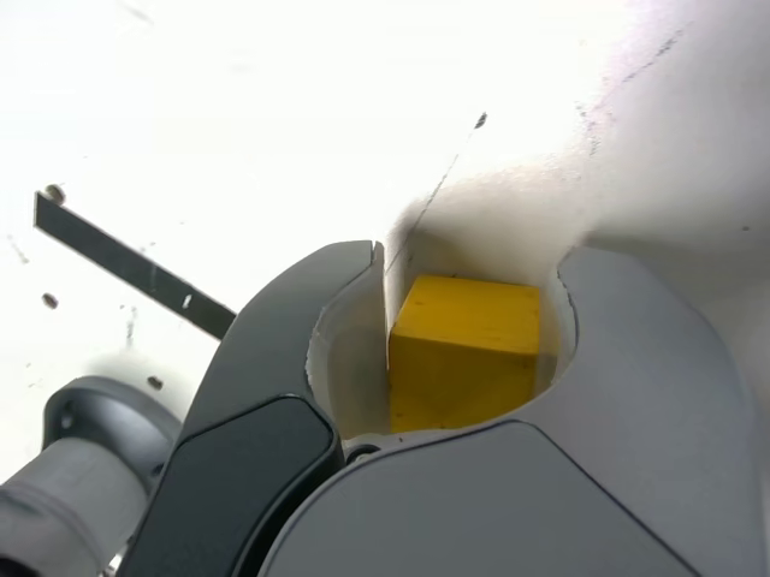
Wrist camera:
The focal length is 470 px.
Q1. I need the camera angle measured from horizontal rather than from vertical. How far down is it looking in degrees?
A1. 58 degrees

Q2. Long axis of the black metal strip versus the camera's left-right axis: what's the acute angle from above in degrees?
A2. 26 degrees

